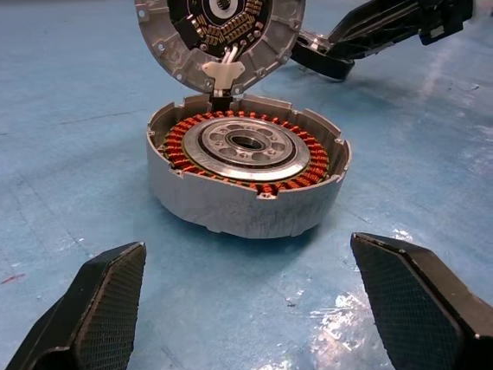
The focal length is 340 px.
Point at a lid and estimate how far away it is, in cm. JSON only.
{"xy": [219, 42], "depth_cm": 17.1}
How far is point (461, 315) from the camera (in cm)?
6.1
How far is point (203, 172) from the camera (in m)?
0.135
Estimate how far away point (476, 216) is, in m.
0.172
